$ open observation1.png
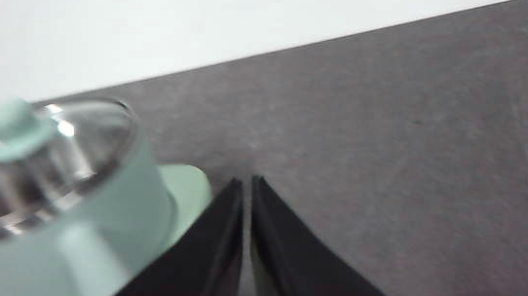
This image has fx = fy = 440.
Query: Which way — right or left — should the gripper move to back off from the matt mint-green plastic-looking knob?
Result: right
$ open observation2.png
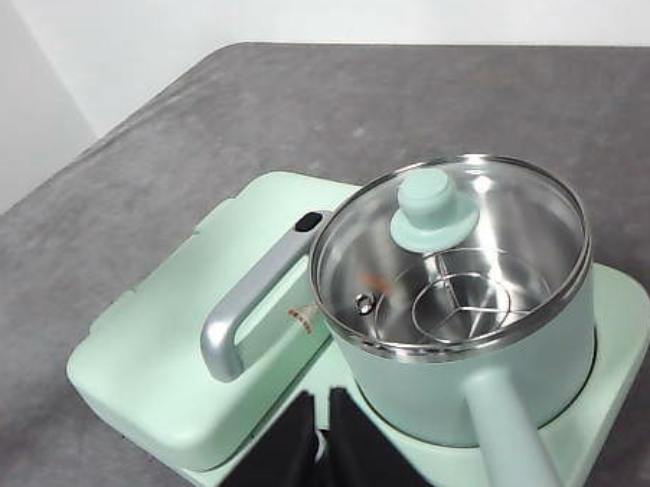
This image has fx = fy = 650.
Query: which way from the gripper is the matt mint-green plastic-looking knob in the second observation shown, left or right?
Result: right
